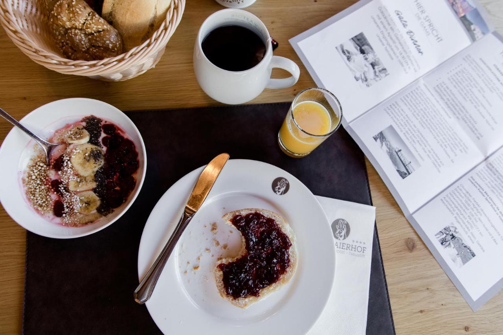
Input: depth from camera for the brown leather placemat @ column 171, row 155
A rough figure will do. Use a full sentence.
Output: The brown leather placemat @ column 171, row 155 sits 452 mm from the camera.
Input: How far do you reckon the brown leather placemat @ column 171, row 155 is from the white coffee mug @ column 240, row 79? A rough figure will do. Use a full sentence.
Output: The white coffee mug @ column 240, row 79 lies at a distance from the brown leather placemat @ column 171, row 155 of about 128 mm.
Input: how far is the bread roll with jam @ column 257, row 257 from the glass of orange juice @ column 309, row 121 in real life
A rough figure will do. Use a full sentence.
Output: The distance of the glass of orange juice @ column 309, row 121 from the bread roll with jam @ column 257, row 257 is about 159 mm.
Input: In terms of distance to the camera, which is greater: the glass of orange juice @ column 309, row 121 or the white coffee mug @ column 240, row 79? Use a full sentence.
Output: Ranking the glass of orange juice @ column 309, row 121 and the white coffee mug @ column 240, row 79 by depth, the farther comes out as the glass of orange juice.
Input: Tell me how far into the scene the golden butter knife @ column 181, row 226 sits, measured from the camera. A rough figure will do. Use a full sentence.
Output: The z-distance from the camera to the golden butter knife @ column 181, row 226 is 414 mm.
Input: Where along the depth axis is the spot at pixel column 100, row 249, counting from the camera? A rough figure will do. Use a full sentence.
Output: The spot at pixel column 100, row 249 sits 427 mm from the camera.
